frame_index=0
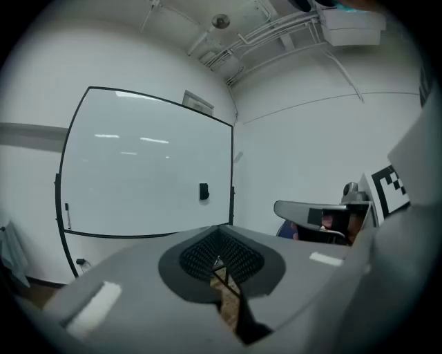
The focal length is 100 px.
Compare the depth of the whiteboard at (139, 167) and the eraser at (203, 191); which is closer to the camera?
In the comparison between the whiteboard at (139, 167) and the eraser at (203, 191), the closer to the camera is the whiteboard.

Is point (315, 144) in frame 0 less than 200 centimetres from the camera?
Yes

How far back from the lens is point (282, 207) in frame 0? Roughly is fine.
From the lens, point (282, 207) in frame 0 is about 12 centimetres away.

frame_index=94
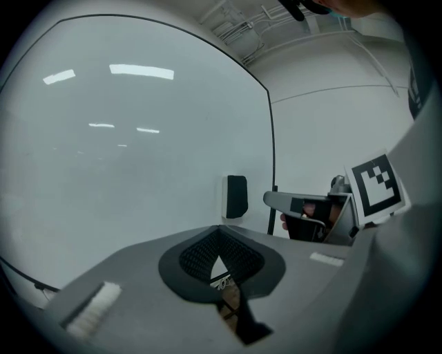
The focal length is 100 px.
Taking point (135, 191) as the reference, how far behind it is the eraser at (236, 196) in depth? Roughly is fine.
The front-to-back separation from point (135, 191) back to the eraser at (236, 196) is 10 centimetres.

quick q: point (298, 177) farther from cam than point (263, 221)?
Yes

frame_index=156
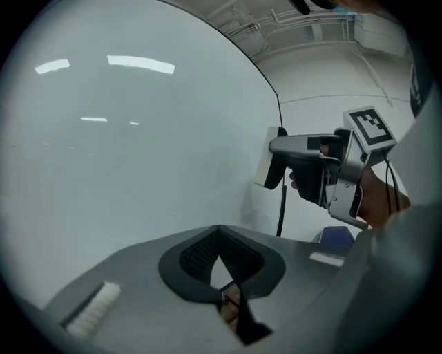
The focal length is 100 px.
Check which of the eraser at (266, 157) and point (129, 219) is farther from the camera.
Measured from the camera, the farther of the eraser at (266, 157) and point (129, 219) is the eraser at (266, 157).

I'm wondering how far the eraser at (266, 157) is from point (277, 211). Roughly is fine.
The estimated distance from the eraser at (266, 157) to point (277, 211) is 37 centimetres.

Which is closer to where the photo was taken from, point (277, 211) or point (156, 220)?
Of point (277, 211) and point (156, 220), nearest the camera position is point (156, 220).

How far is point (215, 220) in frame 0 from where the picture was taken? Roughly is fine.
The scene depth at point (215, 220) in frame 0 is 77 centimetres.

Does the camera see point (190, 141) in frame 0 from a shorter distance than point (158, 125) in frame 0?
No

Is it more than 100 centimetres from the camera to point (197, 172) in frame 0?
No

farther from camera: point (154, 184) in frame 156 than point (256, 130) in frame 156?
No

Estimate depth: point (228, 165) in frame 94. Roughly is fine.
The camera sees point (228, 165) in frame 94 at a depth of 29 centimetres.

